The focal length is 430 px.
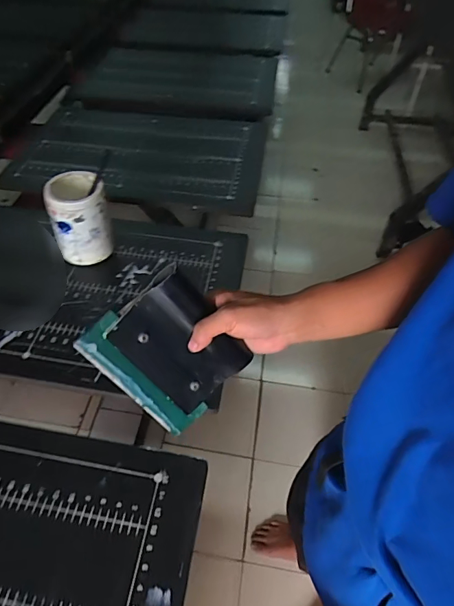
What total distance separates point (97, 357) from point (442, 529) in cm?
32.7

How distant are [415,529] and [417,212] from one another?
6.742 ft

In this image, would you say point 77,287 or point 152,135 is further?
point 152,135

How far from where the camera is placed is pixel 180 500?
0.529 metres

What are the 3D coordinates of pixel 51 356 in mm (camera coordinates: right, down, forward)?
(-277, 84, 666)

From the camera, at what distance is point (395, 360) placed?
1.224ft

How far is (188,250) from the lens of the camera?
854 millimetres

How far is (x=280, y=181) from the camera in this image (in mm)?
2771

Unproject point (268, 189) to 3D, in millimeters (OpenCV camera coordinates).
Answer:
(245, -694, 2711)

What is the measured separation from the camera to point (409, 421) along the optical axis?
0.364 meters

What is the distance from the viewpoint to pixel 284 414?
1534 mm

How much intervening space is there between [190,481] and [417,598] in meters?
0.288

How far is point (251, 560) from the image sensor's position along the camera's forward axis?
1296 mm

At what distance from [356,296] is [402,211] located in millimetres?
1874

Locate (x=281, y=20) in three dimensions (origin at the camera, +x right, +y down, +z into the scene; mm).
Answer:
(256, -1363, 2165)

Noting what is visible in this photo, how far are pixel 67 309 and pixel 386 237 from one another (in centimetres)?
181.5

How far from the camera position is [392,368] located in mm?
376

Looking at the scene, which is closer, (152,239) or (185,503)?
(185,503)

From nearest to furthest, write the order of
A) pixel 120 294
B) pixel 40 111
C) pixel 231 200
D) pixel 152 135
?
pixel 120 294, pixel 231 200, pixel 152 135, pixel 40 111

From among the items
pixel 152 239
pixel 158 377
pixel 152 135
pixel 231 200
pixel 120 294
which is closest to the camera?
pixel 158 377

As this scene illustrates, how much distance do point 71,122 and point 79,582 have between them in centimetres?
115.1

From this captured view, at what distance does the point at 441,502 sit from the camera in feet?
1.060

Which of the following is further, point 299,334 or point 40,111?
point 40,111
